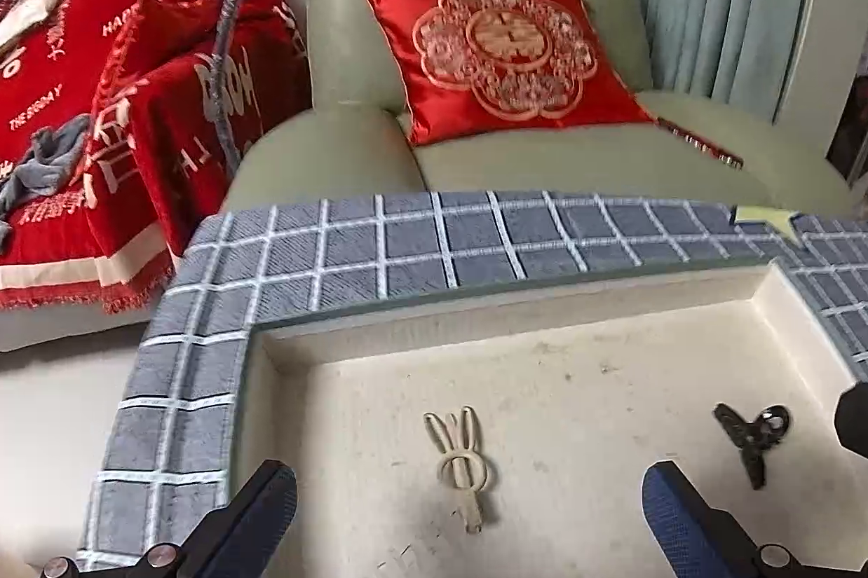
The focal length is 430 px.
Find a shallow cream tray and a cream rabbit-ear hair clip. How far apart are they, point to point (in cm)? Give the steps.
Shallow cream tray: at (533, 310), depth ≈ 20.2 cm
Cream rabbit-ear hair clip: at (461, 468), depth ≈ 16.6 cm
Difference across the image ≈ 7.3 cm
Depth difference = 20.2 − 16.6 = 3.6 cm
Distance = √(difference across the image² + depth difference²) = √(7.3² + 3.6²) = 8.1 cm
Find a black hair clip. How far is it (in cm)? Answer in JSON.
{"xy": [751, 434], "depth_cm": 16.0}
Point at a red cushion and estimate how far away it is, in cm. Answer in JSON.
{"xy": [507, 54], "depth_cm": 57.9}
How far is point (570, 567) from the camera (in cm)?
14.1
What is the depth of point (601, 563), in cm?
14.1
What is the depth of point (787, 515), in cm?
14.7
